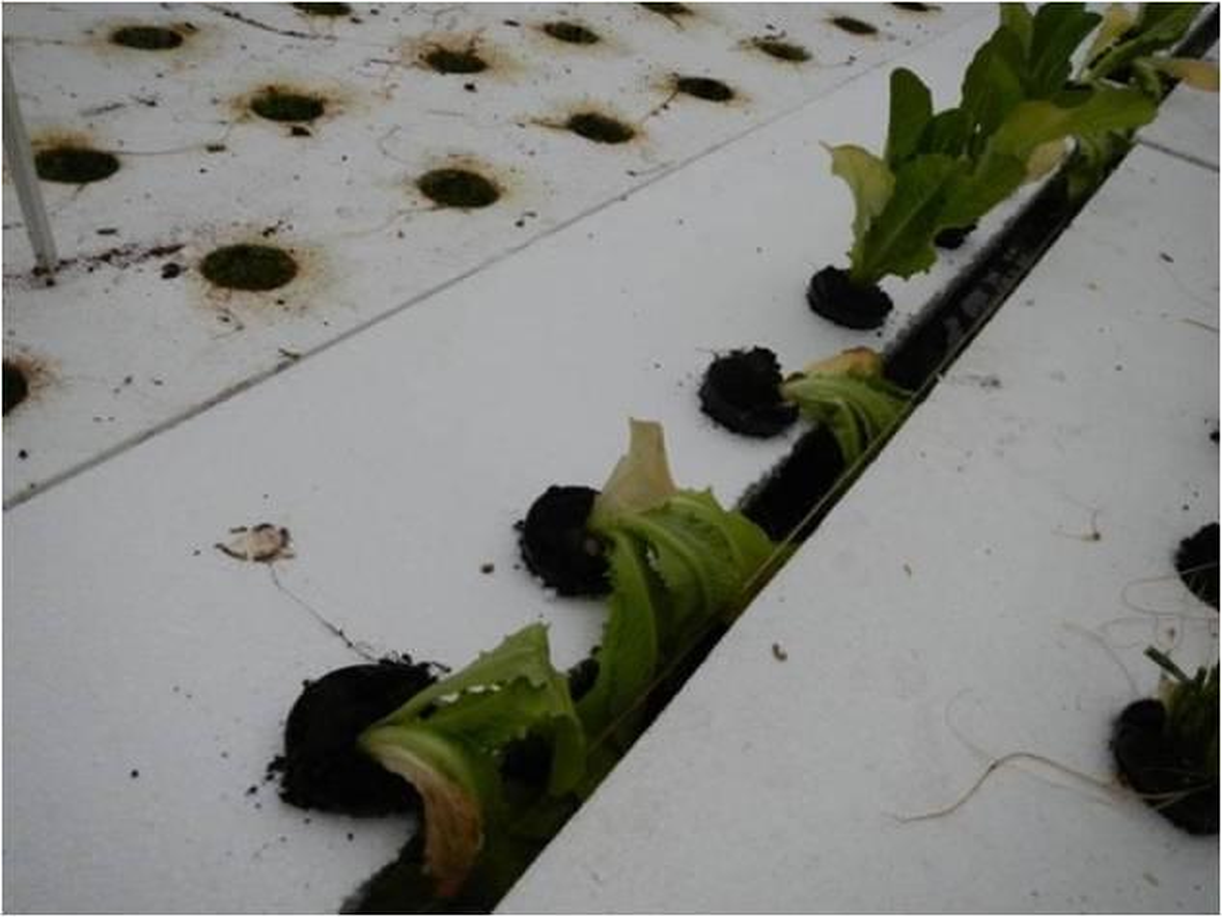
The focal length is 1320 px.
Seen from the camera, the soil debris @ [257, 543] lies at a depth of 16.9 in.
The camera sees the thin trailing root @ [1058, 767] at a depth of 16.0 in.
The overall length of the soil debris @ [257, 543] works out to 1.0 in.
